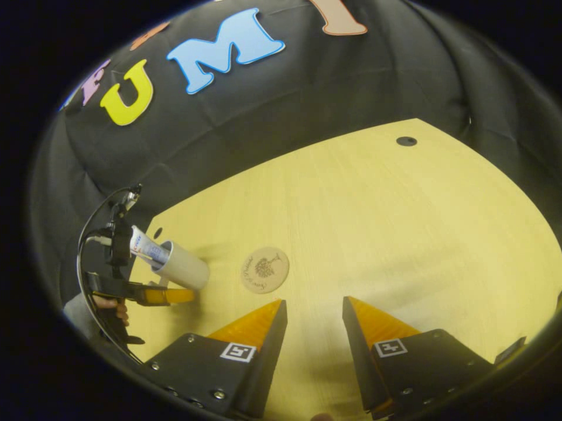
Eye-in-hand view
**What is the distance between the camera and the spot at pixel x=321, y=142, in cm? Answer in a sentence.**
From where the picture was taken, the spot at pixel x=321, y=142 is about 54.0 centimeters away.

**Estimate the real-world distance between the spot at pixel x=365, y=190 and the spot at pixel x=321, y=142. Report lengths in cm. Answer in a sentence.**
A straight line from the spot at pixel x=365, y=190 to the spot at pixel x=321, y=142 would be 29.9 centimeters long.

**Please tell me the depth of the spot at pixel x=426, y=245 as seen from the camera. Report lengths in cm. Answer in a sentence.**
The estimated depth of the spot at pixel x=426, y=245 from the camera is 19.4 centimeters.

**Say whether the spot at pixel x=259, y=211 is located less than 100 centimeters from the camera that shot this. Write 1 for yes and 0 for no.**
1

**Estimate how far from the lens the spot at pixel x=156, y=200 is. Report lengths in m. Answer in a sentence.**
The spot at pixel x=156, y=200 lies at roughly 0.760 meters from the camera.

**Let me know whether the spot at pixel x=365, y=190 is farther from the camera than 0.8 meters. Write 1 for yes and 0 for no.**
0

